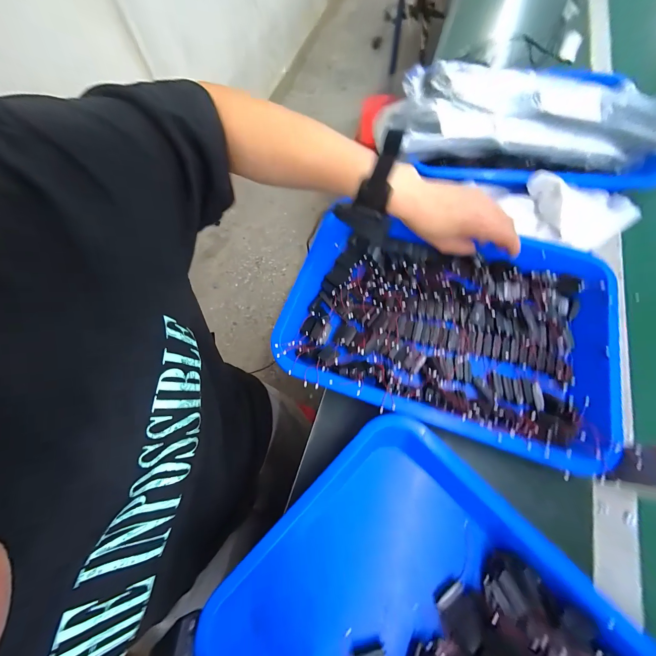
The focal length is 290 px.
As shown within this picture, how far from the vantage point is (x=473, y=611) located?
25.8 cm

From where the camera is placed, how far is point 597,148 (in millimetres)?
422

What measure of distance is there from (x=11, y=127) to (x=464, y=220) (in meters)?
0.344

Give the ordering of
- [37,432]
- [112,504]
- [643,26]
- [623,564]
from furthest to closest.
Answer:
[643,26] → [623,564] → [112,504] → [37,432]

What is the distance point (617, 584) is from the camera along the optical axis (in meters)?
0.282

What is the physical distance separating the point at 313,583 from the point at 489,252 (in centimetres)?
44.2

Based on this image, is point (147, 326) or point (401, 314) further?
point (401, 314)

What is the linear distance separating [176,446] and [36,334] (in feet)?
0.426

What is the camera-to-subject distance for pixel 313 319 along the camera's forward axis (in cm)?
37.2

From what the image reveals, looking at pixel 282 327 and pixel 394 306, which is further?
pixel 394 306

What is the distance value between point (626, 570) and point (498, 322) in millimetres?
269

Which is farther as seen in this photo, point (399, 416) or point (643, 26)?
point (643, 26)

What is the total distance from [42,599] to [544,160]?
688 mm

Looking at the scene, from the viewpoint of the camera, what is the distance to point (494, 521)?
0.895 ft

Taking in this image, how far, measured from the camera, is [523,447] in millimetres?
281

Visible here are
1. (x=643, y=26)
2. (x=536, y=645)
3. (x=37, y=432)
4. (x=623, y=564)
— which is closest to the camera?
(x=37, y=432)

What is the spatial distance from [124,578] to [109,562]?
0.071ft

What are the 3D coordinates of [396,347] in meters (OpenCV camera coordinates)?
(0.084, 0.024, 0.351)

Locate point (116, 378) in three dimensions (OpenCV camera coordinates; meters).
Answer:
(-0.141, 0.034, 0.193)

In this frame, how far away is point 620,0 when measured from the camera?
1026 mm

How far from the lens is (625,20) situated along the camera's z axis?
3.512 feet

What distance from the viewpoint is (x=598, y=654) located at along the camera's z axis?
0.739 ft

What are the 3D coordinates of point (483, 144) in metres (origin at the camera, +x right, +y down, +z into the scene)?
(0.223, -0.263, 0.413)
